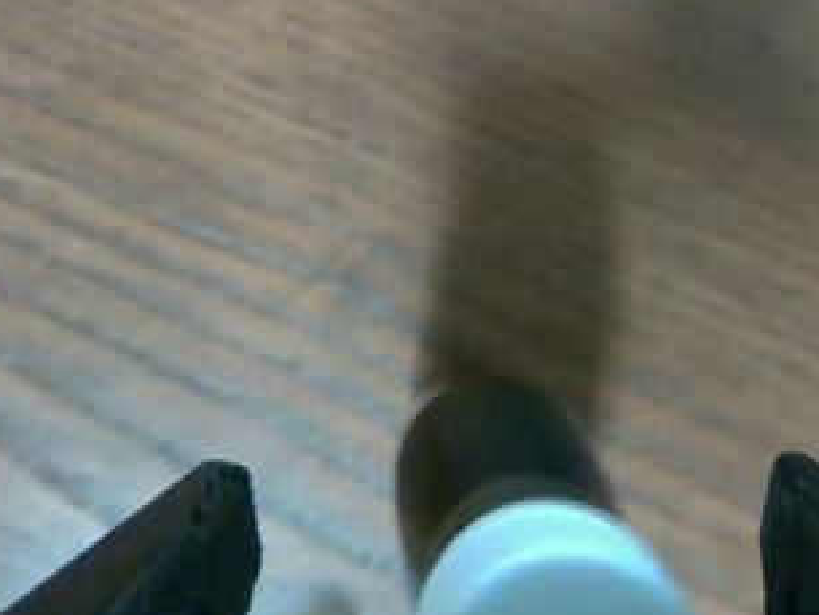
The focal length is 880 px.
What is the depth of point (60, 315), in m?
0.19
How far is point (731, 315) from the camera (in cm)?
20.4
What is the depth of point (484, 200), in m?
0.20
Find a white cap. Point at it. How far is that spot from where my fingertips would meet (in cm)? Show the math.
Where the fingertips would meet: at (479, 503), depth ≈ 9.5 cm
White cap: at (554, 600), depth ≈ 8.6 cm
Ahead = object depth - fingertip depth = 8.6 - 9.5 = -0.9 cm
Right of the fingertips ≈ 0.8 cm
Down from the fingertips ≈ 0.6 cm
Distance = √(ahead² + right² + down²) = √((-0.9)² + 0.8² + 0.6²) = 1.3 cm
